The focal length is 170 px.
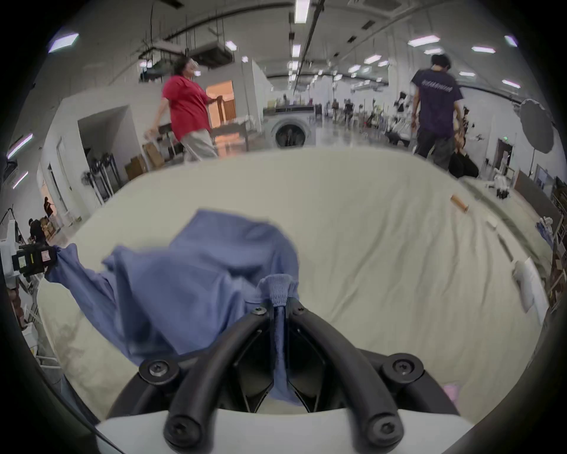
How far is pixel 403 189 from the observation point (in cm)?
41.8

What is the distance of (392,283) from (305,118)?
1.927 metres

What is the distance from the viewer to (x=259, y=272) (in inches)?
7.02

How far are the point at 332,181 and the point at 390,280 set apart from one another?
33.8 centimetres

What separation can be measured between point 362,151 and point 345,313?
83.0 cm

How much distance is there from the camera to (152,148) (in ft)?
12.738

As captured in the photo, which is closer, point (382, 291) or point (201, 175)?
point (382, 291)

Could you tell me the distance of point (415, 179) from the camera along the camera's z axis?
1.560 ft

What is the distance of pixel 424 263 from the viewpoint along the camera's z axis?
8.73 inches

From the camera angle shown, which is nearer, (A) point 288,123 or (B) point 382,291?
(B) point 382,291

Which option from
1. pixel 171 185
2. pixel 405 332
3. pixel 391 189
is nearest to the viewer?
pixel 405 332

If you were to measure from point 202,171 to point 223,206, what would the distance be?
414 millimetres

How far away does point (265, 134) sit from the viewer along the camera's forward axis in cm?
175.9

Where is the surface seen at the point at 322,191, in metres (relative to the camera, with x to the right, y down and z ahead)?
(0.101, -0.094, 0.429)

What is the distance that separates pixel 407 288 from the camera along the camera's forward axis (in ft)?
0.648

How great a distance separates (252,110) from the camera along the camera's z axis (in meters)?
5.406

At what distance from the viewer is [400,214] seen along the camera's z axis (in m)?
0.327

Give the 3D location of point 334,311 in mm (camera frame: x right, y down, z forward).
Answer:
(66, 110, 195)

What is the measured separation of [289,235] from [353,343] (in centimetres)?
21.2

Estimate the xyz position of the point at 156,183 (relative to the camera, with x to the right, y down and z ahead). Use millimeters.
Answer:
(-681, -236, 708)

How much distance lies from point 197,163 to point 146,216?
539mm

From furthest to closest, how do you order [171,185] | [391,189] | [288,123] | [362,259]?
[288,123]
[171,185]
[391,189]
[362,259]
